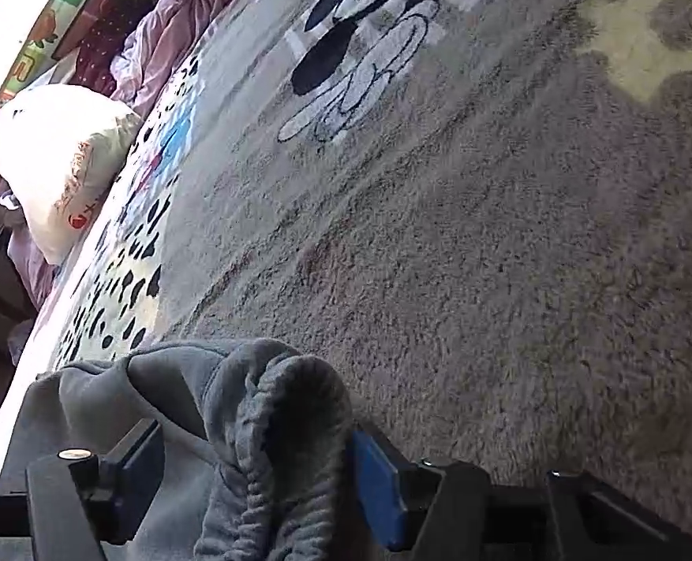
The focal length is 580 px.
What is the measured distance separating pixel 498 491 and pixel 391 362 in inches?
3.37

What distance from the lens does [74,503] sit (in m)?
0.073

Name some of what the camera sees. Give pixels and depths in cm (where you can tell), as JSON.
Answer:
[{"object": "white bag", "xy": [67, 156], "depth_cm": 108.4}, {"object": "bunched ribbed band", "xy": [287, 440]}]

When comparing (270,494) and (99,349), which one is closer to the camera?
(270,494)

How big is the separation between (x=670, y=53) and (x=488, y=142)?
7.0 centimetres

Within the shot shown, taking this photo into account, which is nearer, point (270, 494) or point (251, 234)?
point (270, 494)

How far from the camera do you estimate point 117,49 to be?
52.86 inches

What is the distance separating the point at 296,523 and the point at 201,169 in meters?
0.397

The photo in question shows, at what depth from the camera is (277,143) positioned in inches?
14.60

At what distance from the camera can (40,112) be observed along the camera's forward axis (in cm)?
114.1

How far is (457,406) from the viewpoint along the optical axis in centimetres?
14.6

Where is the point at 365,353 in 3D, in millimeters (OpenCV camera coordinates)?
(6, 23, 188)

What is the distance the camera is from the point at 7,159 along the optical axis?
3.945 ft

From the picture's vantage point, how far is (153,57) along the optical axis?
1197mm

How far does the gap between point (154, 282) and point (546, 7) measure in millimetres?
339

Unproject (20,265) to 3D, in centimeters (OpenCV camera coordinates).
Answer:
(-89.0, -4.7, 144.6)

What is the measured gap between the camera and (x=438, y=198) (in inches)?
7.73
